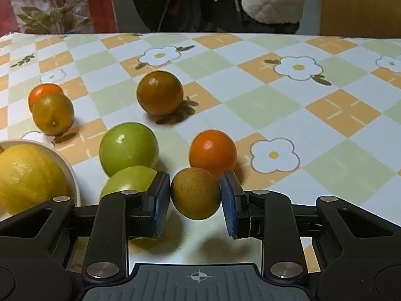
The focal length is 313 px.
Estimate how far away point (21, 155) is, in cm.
19.4
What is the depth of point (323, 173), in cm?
22.1
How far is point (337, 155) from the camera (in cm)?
23.2
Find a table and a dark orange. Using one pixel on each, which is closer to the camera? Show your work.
Table: at (356, 81), depth ≈ 31.1 cm
Dark orange: at (160, 92), depth ≈ 28.1 cm
Comparison: 28.1 < 31.1
Closer to the camera: dark orange
